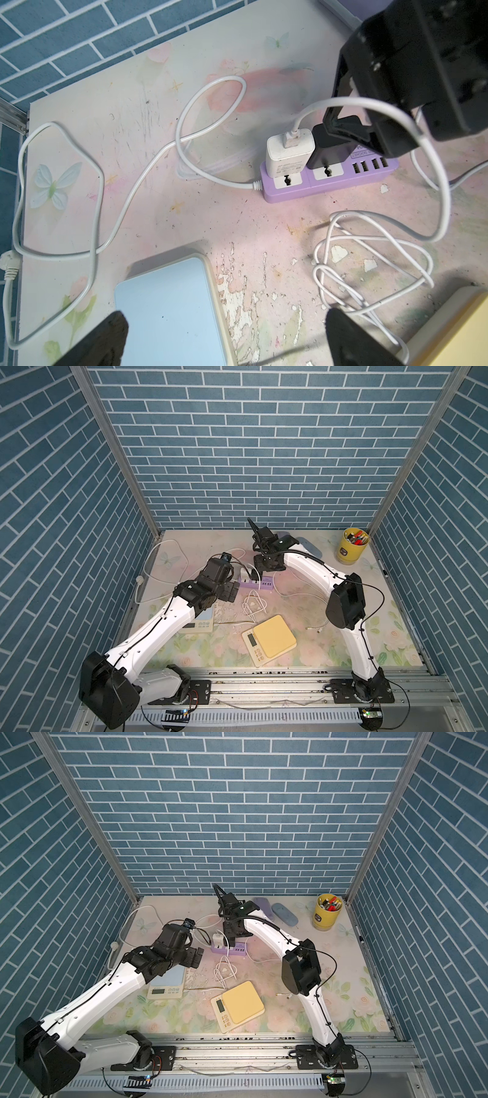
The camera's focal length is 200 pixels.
Q1. How far back from the lens is the blue-topped scale at (167, 314)?
A1. Roughly 22.8 centimeters.

Q2. closer to camera: the point at (351, 40) or the point at (89, 130)?
A2. The point at (351, 40).

Q3. Distance of the point at (66, 275) from the lens?
A3. Roughly 28.6 centimeters.

